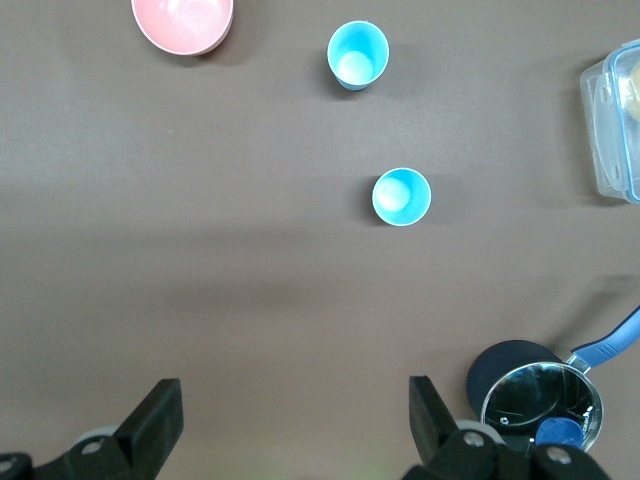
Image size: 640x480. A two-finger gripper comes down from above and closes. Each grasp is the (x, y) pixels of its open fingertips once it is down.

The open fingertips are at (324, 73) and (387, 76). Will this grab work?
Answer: Yes

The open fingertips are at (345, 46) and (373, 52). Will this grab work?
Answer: No

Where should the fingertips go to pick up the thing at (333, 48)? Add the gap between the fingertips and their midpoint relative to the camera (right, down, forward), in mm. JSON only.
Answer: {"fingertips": [[325, 55], [388, 64]], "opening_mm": 90, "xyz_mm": [49, -256, 542]}

